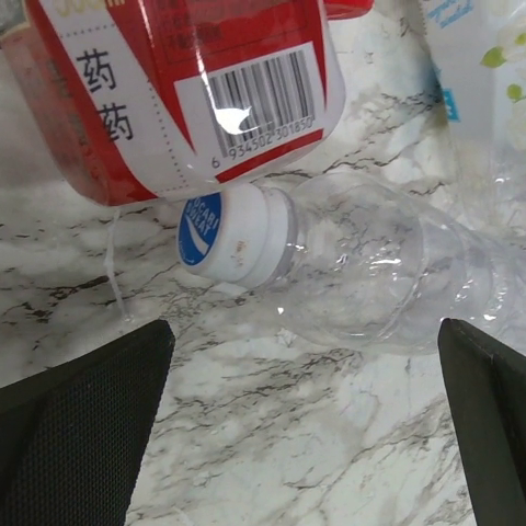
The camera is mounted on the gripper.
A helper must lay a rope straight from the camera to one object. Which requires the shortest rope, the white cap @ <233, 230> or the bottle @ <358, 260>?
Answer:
the white cap
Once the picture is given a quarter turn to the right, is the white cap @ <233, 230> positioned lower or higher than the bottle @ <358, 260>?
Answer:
higher
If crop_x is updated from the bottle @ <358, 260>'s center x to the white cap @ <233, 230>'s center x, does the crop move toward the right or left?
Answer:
left
